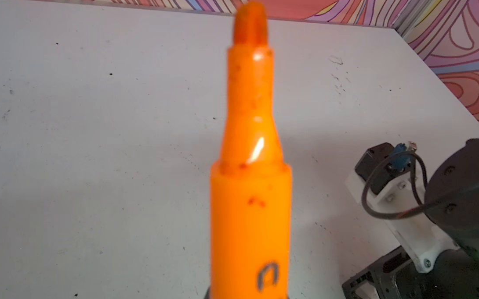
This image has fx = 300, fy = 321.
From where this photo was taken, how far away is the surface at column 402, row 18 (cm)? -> Approx. 75 centimetres
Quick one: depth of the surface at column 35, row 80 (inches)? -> Approx. 13 inches
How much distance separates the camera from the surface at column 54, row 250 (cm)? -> Approx. 25 centimetres
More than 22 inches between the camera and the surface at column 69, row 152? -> No
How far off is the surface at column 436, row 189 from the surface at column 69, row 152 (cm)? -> Approx. 31 centimetres
